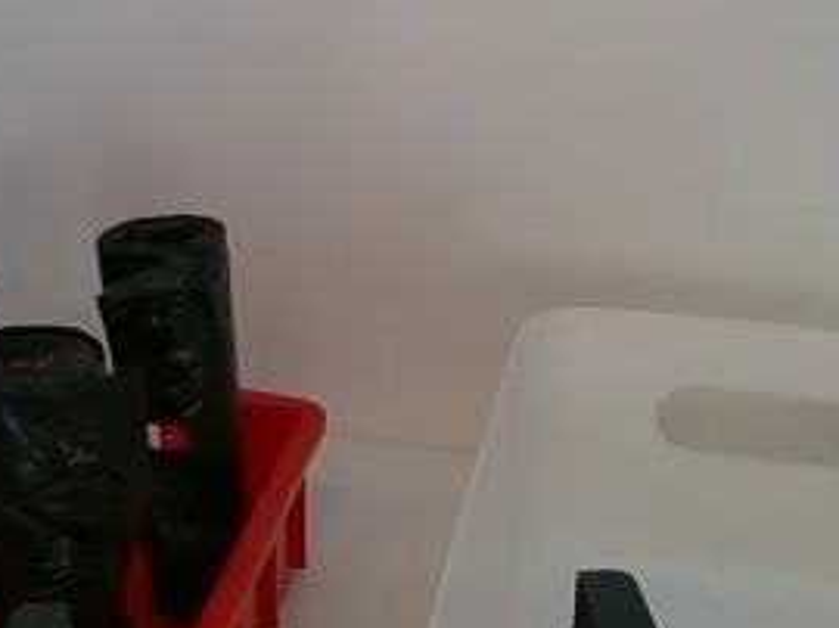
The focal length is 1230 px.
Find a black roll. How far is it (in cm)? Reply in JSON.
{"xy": [166, 272], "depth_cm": 42.7}
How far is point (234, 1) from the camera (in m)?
0.561
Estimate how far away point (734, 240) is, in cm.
53.5
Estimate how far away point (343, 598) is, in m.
0.505
